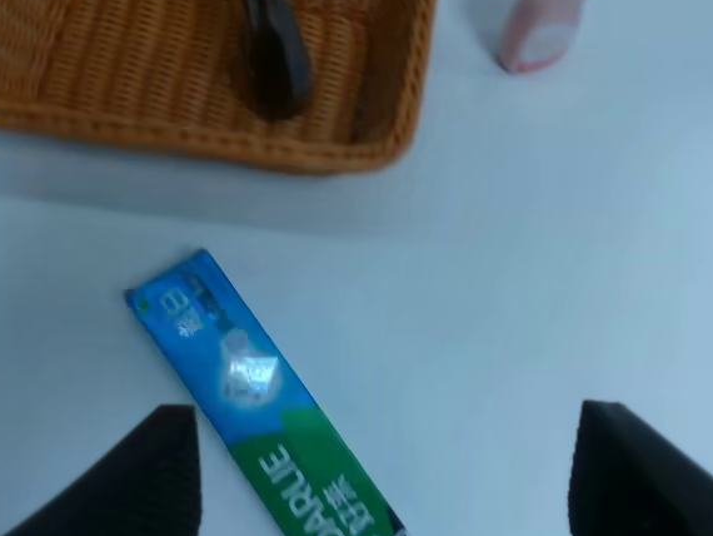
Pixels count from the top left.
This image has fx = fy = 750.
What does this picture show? A pale tabletop holds a blue and green Darlie box, a brown woven basket with a dark object inside, and a pinkish object at the top edge, with dark gripper fingers at the bottom corners.
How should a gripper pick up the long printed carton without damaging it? Grip gently across its narrow sides.
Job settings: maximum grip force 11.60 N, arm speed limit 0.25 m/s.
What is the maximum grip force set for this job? 11.60 N
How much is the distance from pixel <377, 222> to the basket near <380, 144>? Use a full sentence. The Euclidean distance from pixel <377, 222> to the basket near <380, 144> measures 91 millimetres.
